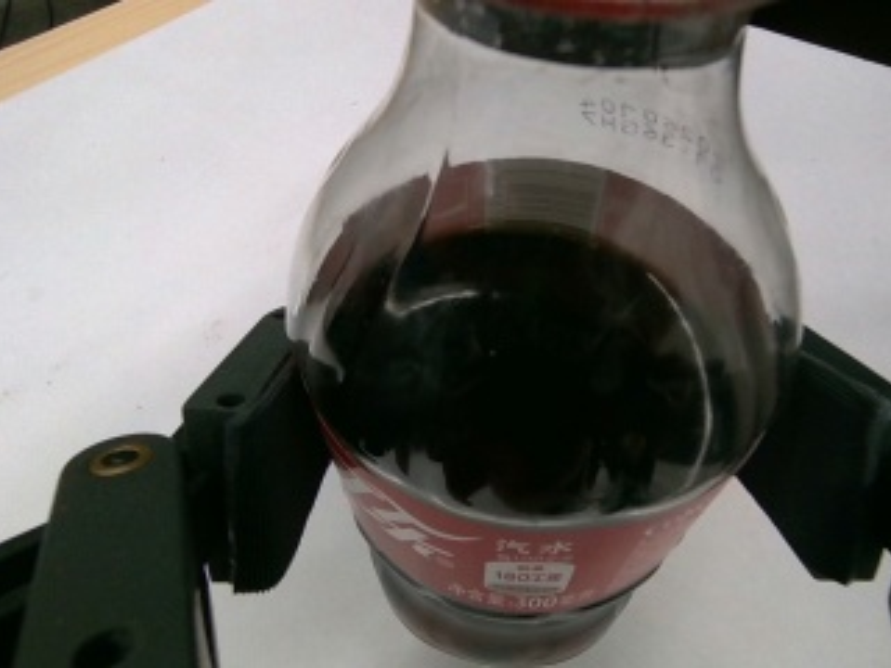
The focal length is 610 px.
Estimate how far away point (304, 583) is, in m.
0.18
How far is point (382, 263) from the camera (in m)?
0.07
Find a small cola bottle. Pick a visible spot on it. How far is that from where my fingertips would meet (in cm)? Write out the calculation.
Where the fingertips would meet: pixel (533, 368), depth ≈ 11.2 cm
Small cola bottle: pixel (541, 321), depth ≈ 6.6 cm
Ahead = object depth - fingertip depth = 6.6 - 11.2 = -4.6 cm
Right of the fingertips ≈ -0.4 cm
Down from the fingertips ≈ -0.8 cm
Straight-line distance = sqrt(ahead^2 + right^2 + down^2) = sqrt((-4.6)^2 + (-0.4)^2 + (-0.8)^2) = 4.7 cm
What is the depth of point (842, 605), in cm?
18.4
